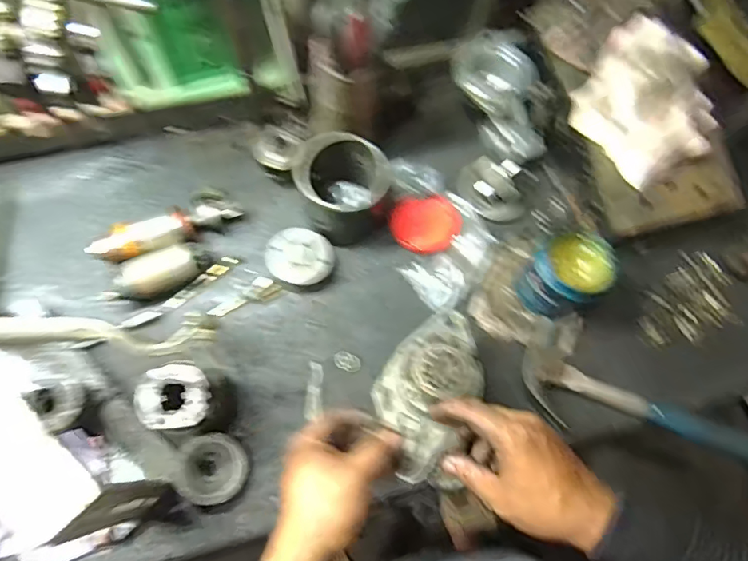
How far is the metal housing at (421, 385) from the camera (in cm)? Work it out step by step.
Edge pixels: (428, 318), (427, 480)
Actual size: about 17.8 cm
Size in the image = sqrt((428 - 427)^2 + (480 - 318)^2) = 162 px
Focal length: about 530 px
Depth = focal length * actual size / size in the image = 530 * 17.8 / 162 = 58.2 cm
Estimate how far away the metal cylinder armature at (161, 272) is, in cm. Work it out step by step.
Edge pixels: (111, 290), (211, 257)
Actual size: about 13.9 cm
Size in the image = sqrt((211 - 111)^2 + (290 - 257)^2) = 105 px
Depth = focal length * actual size / size in the image = 530 * 13.9 / 105 = 70.2 cm
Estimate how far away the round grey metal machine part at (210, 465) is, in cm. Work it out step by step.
Edge pixels: (214, 432), (214, 506)
Actual size: about 8.8 cm
Size in the image = 506 - 432 = 74 px
Depth = focal length * actual size / size in the image = 530 * 8.8 / 74 = 63.0 cm
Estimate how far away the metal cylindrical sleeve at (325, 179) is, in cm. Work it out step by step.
Edge pixels: (342, 131), (342, 246)
Actual size: about 15.4 cm
Size in the image = 246 - 131 = 115 px
Depth = focal length * actual size / size in the image = 530 * 15.4 / 115 = 71.0 cm
